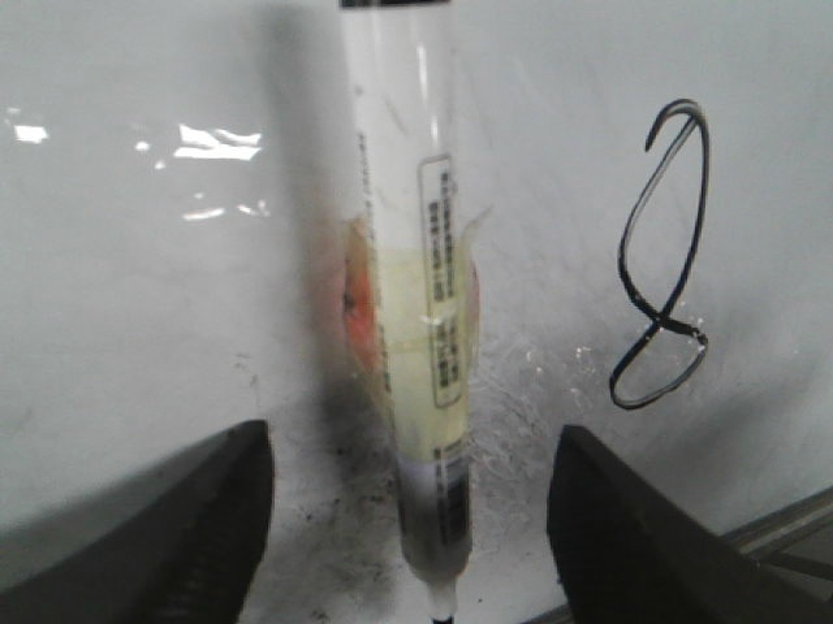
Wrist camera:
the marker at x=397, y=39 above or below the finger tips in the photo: above
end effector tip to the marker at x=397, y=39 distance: 7.2 centimeters
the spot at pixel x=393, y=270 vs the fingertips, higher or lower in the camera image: higher
